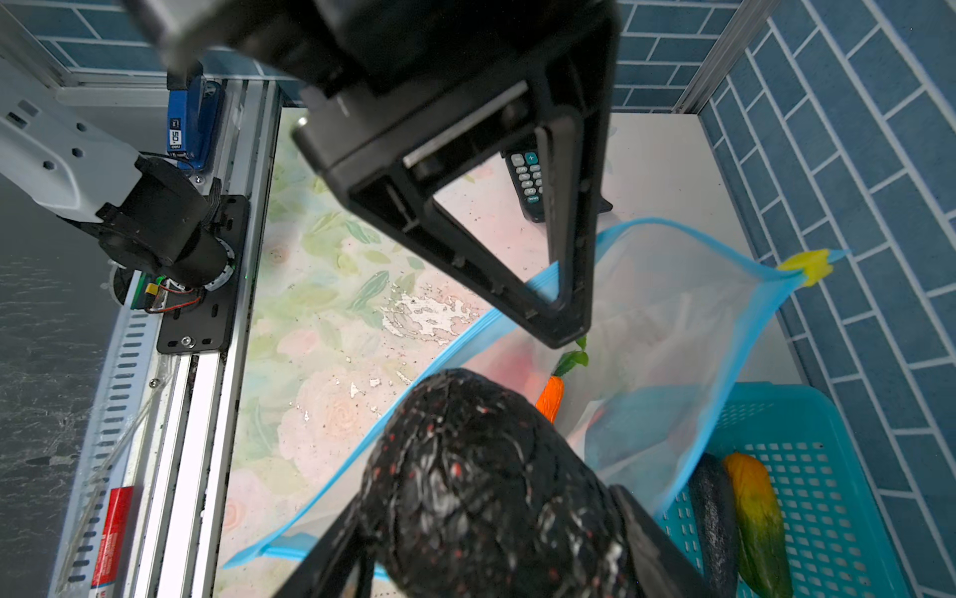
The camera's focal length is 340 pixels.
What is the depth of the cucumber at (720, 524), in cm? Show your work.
Physical size: about 4.0 cm
Edges: (697, 529), (736, 522)
Apparent size = sqrt((736 - 697)^2 + (529 - 522)^2) = 40 px
Distance = focal length * physical size / apparent size = 340 * 4.0 / 40 = 34.0 cm
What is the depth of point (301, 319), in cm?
41.3
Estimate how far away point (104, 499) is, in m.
0.333
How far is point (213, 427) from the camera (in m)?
0.369
